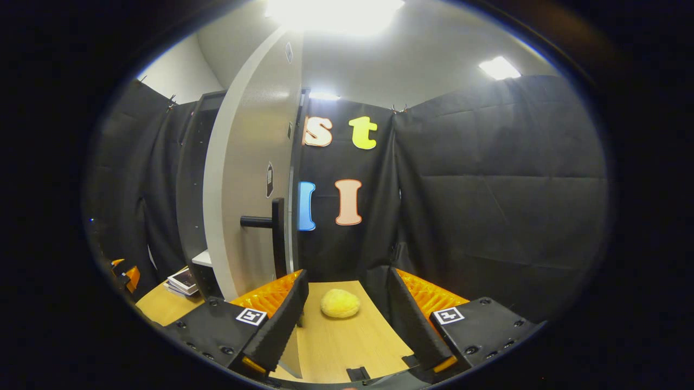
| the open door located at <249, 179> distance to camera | 14.8 cm. |
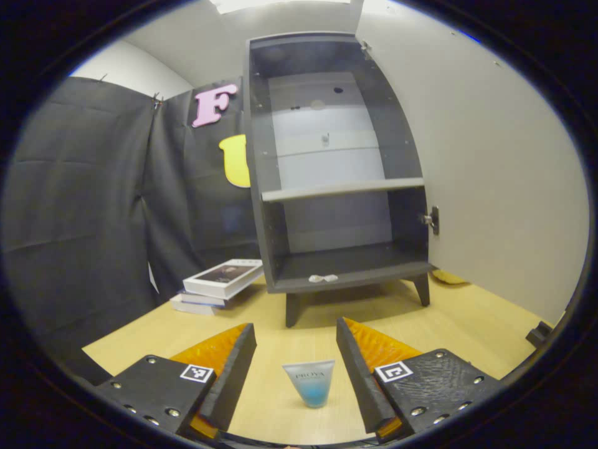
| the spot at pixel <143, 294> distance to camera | 71.5 cm. |
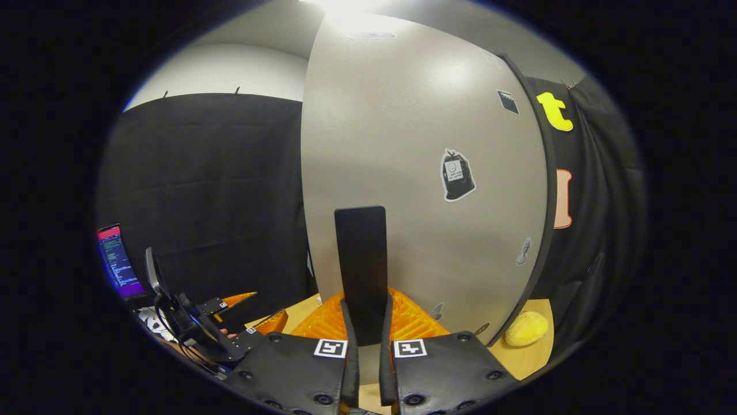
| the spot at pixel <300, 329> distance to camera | 7.9 cm. |
